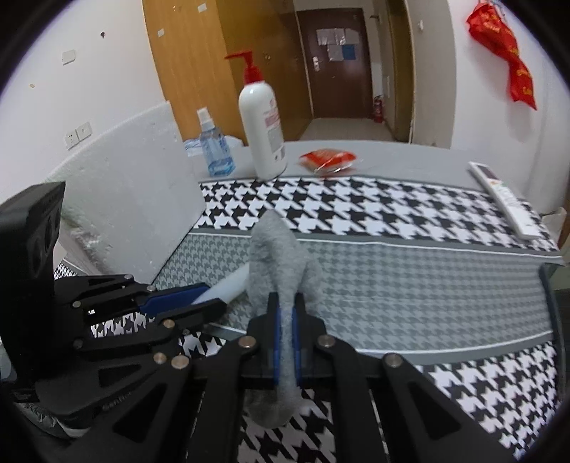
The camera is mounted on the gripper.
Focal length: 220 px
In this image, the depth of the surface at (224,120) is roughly 126.0 cm.
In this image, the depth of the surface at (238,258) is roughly 21.7 cm.
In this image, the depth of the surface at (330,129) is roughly 274.8 cm.
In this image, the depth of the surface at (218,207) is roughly 29.4 cm.
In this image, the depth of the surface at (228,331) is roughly 16.0 cm.
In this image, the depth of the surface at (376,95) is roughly 272.2 cm.
